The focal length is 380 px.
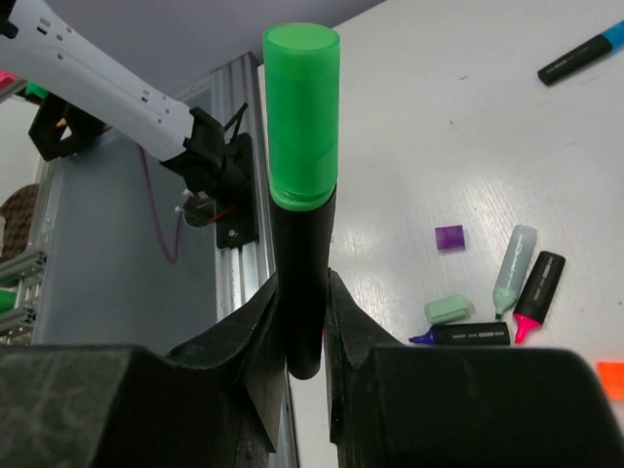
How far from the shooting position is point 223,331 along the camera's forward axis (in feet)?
0.284

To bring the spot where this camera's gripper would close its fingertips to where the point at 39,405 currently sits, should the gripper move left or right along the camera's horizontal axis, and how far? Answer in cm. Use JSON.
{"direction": "left", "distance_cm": 1.8}

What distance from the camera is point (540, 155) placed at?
43.5cm

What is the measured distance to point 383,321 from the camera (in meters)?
0.442

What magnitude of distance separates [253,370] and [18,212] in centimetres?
138.7

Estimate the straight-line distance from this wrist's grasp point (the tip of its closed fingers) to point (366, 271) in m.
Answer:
0.332

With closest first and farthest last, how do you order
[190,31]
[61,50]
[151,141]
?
[61,50] → [151,141] → [190,31]

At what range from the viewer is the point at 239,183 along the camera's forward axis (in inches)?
22.61

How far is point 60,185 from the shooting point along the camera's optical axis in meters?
0.852

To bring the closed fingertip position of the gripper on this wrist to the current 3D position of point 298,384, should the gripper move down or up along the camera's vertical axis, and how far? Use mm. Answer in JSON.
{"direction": "down", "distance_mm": 165}

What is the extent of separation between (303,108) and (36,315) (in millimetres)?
857

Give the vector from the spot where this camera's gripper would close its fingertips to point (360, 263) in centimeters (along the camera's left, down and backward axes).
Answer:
(-5.6, 2.1, -33.2)

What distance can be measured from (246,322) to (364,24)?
0.660 metres

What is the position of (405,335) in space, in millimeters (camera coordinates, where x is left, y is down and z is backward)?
(-95, 116, -426)

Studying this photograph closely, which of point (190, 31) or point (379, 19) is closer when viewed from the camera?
point (379, 19)

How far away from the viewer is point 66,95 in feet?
1.267

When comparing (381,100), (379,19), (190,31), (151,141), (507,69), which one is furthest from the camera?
(190,31)

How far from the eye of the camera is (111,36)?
26.13 inches

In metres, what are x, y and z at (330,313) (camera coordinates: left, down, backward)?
(-0.003, 0.021, -0.101)

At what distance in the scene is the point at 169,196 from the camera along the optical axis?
2.224 feet

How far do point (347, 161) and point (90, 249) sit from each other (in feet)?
1.722

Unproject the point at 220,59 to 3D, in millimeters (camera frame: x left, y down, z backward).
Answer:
(191, -333, -737)

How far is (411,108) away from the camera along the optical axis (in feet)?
1.748

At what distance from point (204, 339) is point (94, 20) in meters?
0.757

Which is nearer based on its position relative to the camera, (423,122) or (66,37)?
(66,37)

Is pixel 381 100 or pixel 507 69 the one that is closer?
pixel 507 69

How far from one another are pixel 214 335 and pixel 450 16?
24.71 inches
